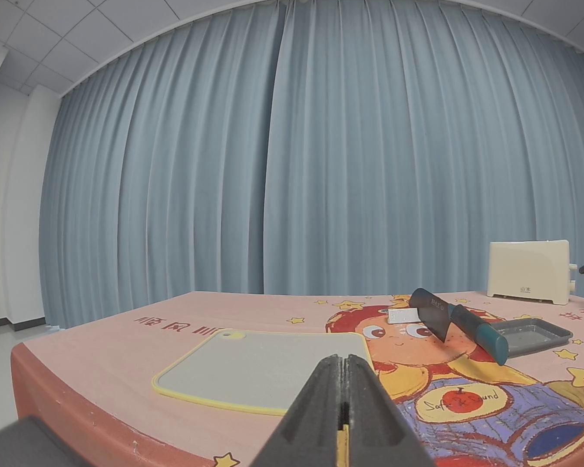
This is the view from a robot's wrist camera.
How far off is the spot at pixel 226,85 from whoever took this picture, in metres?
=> 1.334
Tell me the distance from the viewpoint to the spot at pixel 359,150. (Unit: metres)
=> 1.126
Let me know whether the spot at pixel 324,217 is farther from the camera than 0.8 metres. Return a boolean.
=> true
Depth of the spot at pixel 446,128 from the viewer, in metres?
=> 1.007
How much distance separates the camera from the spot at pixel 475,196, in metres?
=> 0.997
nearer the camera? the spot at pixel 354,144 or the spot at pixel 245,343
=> spot at pixel 245,343
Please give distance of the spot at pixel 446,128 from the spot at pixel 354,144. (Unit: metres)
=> 0.540
